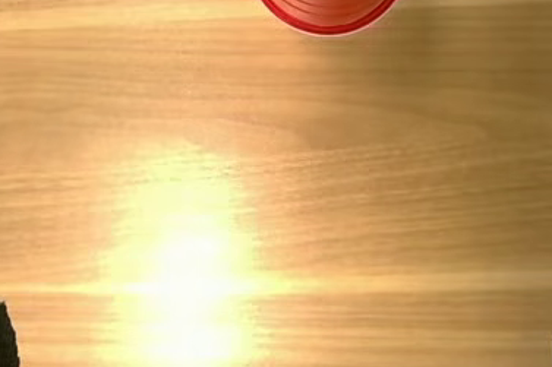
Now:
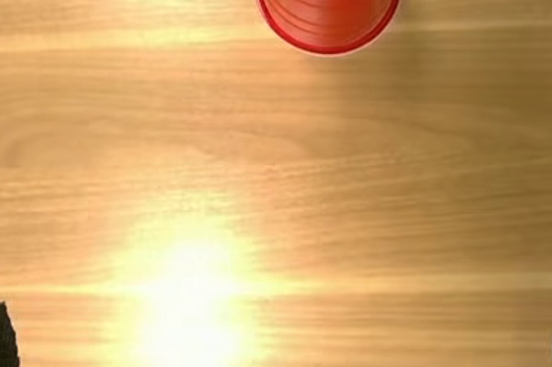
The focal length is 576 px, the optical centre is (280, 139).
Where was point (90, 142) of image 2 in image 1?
[68, 132]
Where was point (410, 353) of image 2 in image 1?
[414, 353]
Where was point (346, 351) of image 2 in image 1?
[346, 352]
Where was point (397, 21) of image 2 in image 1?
out of view
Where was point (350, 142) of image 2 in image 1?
[352, 131]
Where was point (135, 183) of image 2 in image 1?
[119, 176]
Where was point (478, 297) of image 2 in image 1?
[487, 296]
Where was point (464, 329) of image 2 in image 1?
[472, 329]
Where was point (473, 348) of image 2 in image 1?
[481, 348]
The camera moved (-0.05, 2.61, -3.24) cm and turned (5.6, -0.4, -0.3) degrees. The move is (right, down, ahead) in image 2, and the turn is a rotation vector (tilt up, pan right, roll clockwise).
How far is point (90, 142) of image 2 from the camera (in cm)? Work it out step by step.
Same point in image 1: (68, 132)
Lens distortion: small
With the camera's turn undone = (68, 132) rotated by (-5.6, 0.4, 0.3) degrees = (72, 187)
Disparity in y = 187 - 142 = 45 px
Pixels from centre = 187 - 139 = 48 px
Depth = (focal length · move down - pixels from centre · move ahead) / disparity = (576 · 2.61 - 48 · (-3.24)) / 45 = (1503.36 - (-155.52)) / 45 = 1658.88 / 45 = 36.9 cm
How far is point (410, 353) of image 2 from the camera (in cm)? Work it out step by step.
Same point in image 1: (414, 353)
Lens distortion: small
With the camera's turn undone = (414, 353) rotated by (-5.6, 0.4, 0.3) degrees = (423, 421)
Disparity in y = 421 - 353 = 68 px
Pixels from centre = 421 - 139 = 282 px
Depth = (focal length · move down - pixels from centre · move ahead) / disparity = (576 · 2.61 - 282 · (-3.24)) / 68 = (1503.36 - (-913.68)) / 68 = 2417.04 / 68 = 35.5 cm
